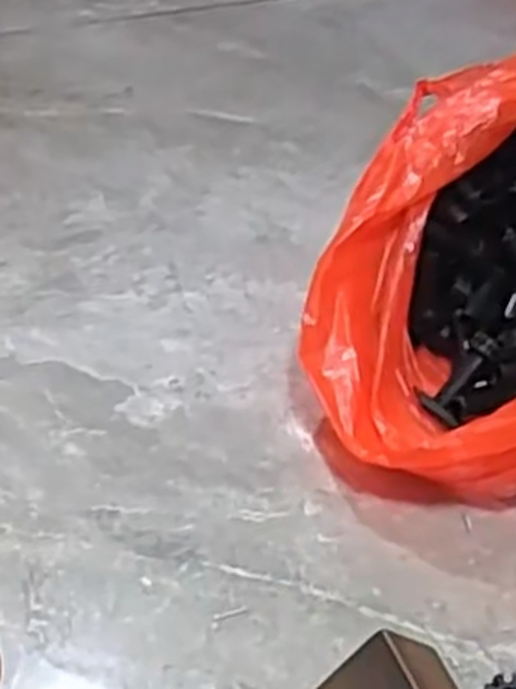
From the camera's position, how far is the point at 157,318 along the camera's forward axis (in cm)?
54.2

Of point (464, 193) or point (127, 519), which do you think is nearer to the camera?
point (127, 519)

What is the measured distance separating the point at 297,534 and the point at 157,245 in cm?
23.0

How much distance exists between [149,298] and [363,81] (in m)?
0.323

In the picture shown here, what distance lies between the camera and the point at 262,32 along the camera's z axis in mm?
854

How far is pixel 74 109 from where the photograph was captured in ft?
2.430

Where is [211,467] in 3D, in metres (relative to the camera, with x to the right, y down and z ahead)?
(-0.021, 0.055, 0.456)

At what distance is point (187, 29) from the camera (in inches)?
33.86

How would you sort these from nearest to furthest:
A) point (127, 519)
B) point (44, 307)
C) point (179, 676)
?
point (179, 676) → point (127, 519) → point (44, 307)

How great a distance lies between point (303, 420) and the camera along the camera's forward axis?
1.582ft

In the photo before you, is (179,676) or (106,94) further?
(106,94)

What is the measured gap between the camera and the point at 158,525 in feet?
1.403

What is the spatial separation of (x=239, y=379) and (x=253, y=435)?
4.0 centimetres

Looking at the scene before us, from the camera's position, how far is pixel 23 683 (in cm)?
36.7

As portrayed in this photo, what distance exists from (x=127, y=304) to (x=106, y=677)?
0.758 ft

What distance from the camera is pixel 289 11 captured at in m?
0.906

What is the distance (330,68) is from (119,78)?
0.543 ft

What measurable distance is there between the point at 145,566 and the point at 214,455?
0.071 metres

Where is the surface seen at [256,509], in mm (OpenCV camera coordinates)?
(-1, 70, 438)

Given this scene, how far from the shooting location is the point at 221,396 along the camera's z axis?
1.622 ft

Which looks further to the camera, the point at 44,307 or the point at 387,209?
the point at 44,307

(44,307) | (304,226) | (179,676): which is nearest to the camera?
(179,676)

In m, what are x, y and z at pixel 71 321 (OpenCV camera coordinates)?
(-0.099, -0.012, 0.538)
